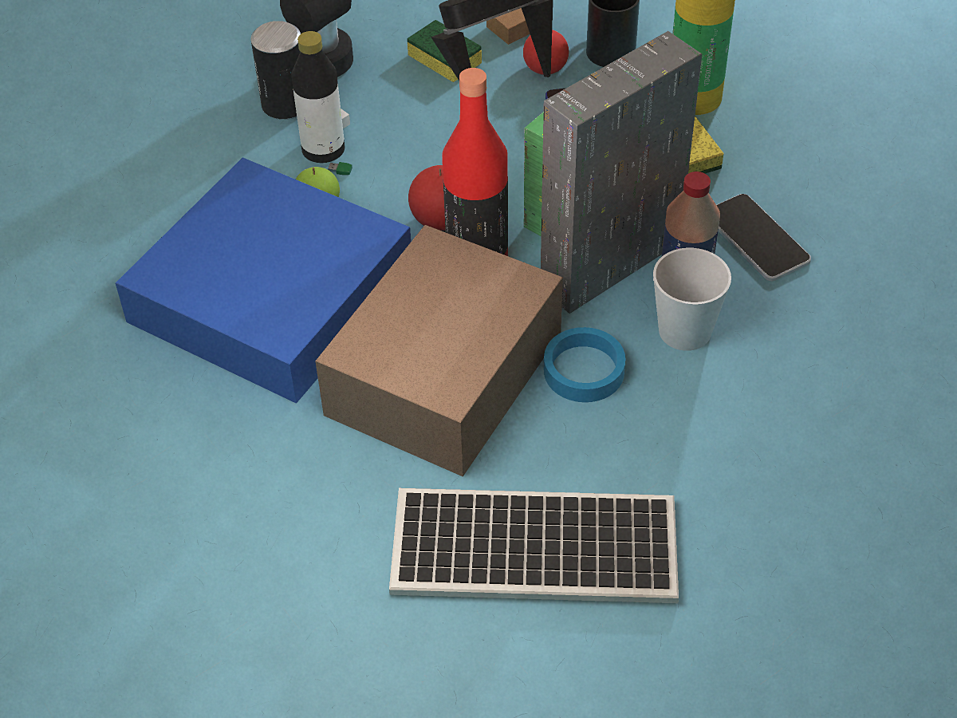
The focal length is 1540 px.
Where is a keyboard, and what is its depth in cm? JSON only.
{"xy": [535, 546], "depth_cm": 163.2}
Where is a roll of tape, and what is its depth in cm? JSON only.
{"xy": [586, 341], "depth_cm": 182.5}
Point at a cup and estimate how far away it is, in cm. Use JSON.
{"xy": [690, 285], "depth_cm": 183.5}
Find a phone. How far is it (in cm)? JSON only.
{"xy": [760, 238], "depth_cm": 193.3}
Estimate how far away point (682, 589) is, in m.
1.613
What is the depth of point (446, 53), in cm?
186.4
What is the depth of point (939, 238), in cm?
193.9
